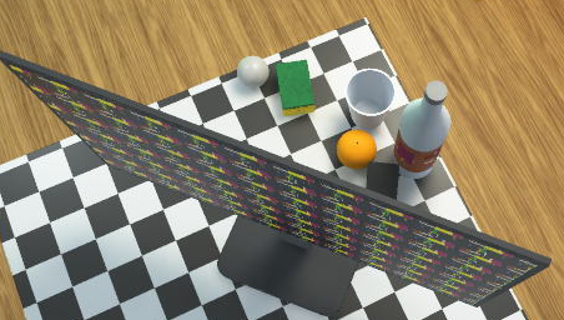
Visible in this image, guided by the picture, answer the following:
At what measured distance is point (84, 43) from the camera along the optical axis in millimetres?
2402

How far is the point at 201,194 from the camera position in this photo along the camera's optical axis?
3.390 ft

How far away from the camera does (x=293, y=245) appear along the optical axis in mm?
1182

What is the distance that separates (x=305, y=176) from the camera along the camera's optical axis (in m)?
0.715

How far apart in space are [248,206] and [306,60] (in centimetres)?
37.5

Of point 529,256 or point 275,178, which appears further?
point 275,178

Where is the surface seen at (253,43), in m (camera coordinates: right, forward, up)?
(-0.092, 2.362, 0.390)

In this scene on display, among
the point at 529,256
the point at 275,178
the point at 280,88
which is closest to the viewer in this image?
the point at 529,256

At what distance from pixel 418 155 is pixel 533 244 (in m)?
1.173

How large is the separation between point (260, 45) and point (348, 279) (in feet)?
4.413

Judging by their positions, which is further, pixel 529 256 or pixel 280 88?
pixel 280 88

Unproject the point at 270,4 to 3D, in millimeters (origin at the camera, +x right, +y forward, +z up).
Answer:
(-39, 2404, 531)

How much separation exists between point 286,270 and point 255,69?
1.155 ft

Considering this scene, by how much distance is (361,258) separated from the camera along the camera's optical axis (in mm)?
1004

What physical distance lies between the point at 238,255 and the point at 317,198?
17.21 inches

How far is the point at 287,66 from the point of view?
1252 mm

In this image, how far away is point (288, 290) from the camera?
3.805 feet

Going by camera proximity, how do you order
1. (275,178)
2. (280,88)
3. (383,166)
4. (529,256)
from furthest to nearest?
(280,88), (383,166), (275,178), (529,256)

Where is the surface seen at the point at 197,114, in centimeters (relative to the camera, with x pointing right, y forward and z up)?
(-14.8, 127.8, 8.2)

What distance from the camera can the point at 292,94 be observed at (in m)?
1.235

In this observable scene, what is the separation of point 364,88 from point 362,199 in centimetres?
54.9

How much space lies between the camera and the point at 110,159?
1060 mm
